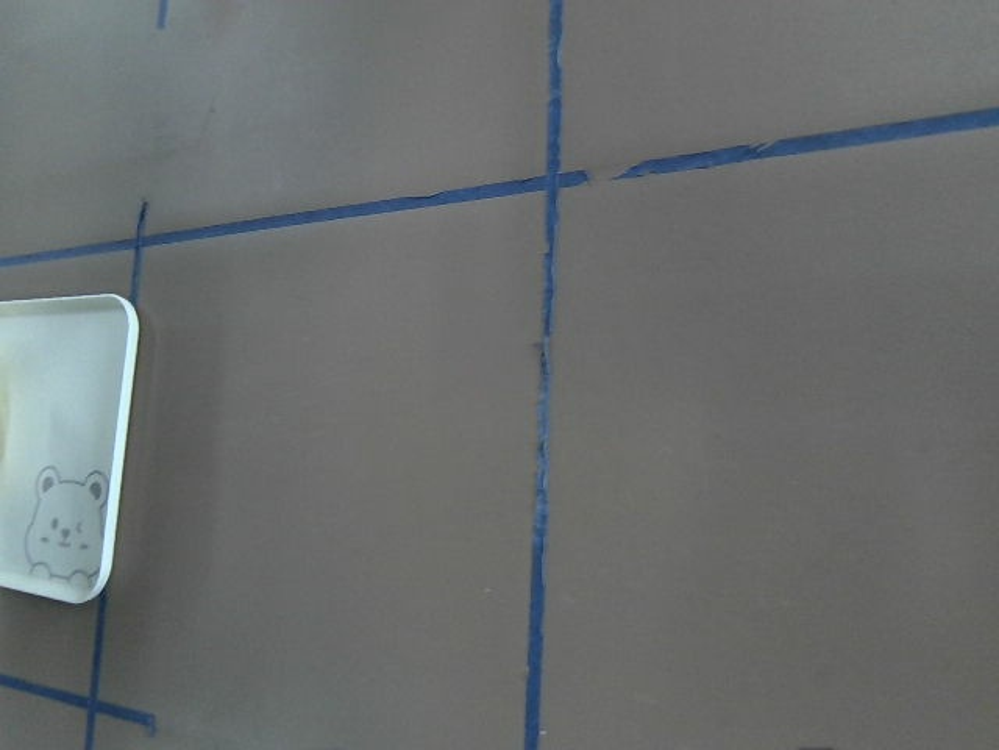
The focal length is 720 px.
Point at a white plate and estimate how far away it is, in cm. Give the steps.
Position in the image: (67, 347)
Edges: (69, 297), (69, 602)
Size in the image = 602 - 297 = 305 px
Physical size ≈ 27.4 cm
Depth = focal length × physical size / size in the image = 720 × 27.4 / 305 = 64.7 cm
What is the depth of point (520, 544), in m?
0.455
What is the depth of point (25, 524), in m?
0.665
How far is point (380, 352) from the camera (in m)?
0.520
